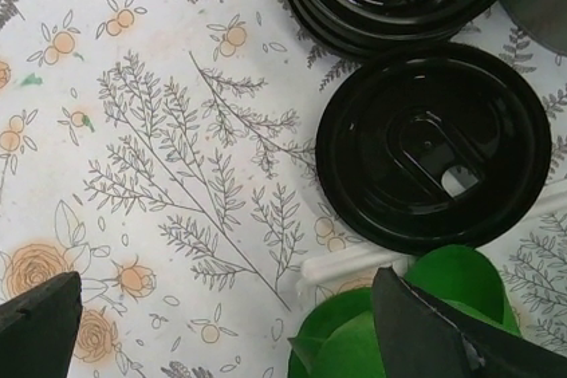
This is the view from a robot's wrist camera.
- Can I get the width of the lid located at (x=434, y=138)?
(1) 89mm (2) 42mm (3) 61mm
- (1) 89mm
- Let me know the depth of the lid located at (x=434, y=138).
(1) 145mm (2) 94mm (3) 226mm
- (3) 226mm
